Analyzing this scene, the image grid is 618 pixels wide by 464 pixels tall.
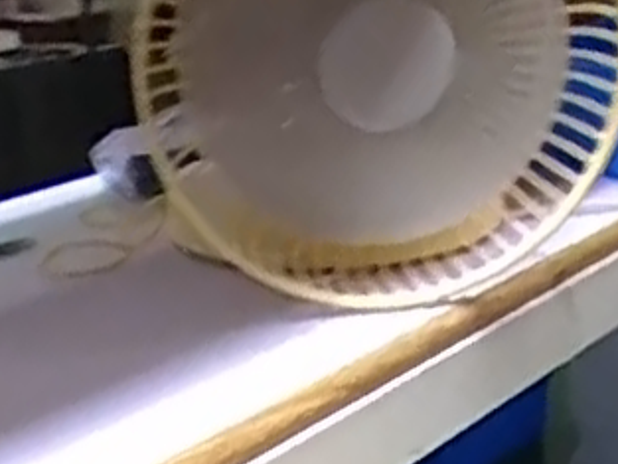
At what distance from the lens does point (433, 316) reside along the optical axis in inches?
20.88

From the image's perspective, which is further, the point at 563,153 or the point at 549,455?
the point at 549,455

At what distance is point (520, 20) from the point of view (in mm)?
548

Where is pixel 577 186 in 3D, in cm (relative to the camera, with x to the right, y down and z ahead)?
(11.3, -1.9, 53.8)

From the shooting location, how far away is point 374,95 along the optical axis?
1.630ft

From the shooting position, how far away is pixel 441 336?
525 mm

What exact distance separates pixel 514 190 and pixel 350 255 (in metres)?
0.08

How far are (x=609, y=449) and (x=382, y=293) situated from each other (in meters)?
0.36

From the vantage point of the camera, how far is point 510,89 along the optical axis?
574 mm

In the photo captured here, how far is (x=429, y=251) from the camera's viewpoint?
1.849 feet

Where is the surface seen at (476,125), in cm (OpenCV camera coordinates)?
(7.8, -4.9, 59.2)

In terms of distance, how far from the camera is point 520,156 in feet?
1.88

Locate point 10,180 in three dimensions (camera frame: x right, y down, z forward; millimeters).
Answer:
(-303, -52, 1305)

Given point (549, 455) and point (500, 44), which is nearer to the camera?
point (500, 44)

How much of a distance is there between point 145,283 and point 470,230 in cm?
15.2

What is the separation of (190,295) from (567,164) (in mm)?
178

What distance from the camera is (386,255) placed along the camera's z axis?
56.2 centimetres

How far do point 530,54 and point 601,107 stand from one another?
0.04 meters

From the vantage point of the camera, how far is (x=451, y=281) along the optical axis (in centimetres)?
54.0

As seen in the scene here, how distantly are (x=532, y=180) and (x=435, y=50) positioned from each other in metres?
0.09
